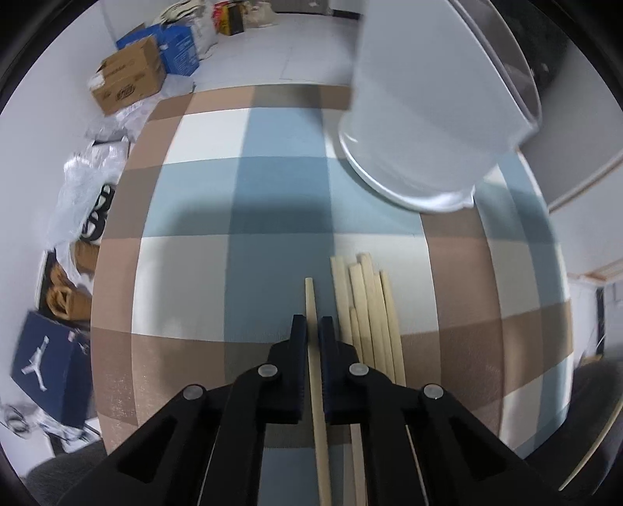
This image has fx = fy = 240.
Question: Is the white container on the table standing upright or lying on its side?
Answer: The white container is standing upright on the table.

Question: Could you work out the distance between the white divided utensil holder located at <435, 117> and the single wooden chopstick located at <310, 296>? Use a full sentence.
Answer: The single wooden chopstick located at <310, 296> lies at a distance from the white divided utensil holder located at <435, 117> of about 4.4 inches.

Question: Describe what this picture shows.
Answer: A black gripper reaches over a table with a blue, brown and white checked pattern, where there are several thin wooden sticks and a white container, with boxes and bags on the floor behind.

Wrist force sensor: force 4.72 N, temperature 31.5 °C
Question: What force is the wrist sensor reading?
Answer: 4.72 N

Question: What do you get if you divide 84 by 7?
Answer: Dividing 84 by 7 gives 12.

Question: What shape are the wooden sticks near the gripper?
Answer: Long, thin and straight

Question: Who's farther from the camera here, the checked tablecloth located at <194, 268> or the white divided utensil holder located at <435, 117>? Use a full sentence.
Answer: As for the checked tablecloth located at <194, 268> and the white divided utensil holder located at <435, 117>, the farther away is the checked tablecloth.

